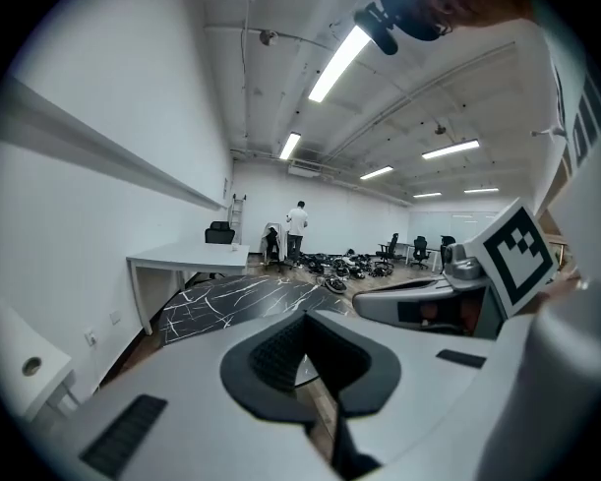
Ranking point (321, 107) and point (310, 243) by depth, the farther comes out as point (310, 243).
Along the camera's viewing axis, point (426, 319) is 9 centimetres out.
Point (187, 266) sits 93 centimetres from the camera.
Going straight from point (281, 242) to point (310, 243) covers 210 centimetres.
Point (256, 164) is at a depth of 439 centimetres.
